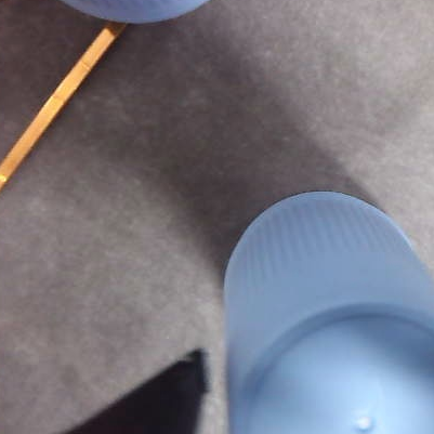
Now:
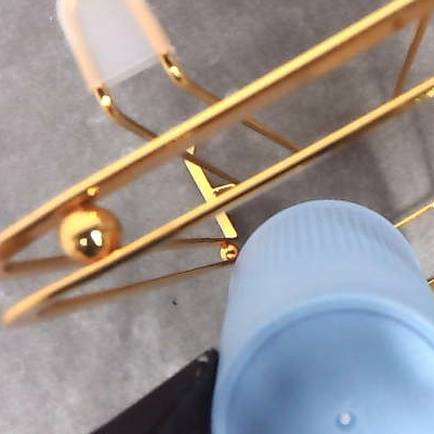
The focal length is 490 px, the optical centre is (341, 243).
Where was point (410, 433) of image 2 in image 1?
moved
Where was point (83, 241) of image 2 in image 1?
moved
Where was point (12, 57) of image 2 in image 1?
out of view
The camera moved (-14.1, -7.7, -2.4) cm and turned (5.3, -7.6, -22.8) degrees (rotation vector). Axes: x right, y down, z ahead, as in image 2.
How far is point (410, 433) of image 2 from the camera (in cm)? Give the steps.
Match in image 1: it moved, so can't triangulate
Depth by eye ≈ 10.5 cm
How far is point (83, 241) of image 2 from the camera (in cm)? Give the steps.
Match in image 1: it moved, so can't triangulate
Depth by eye ≈ 7.8 cm
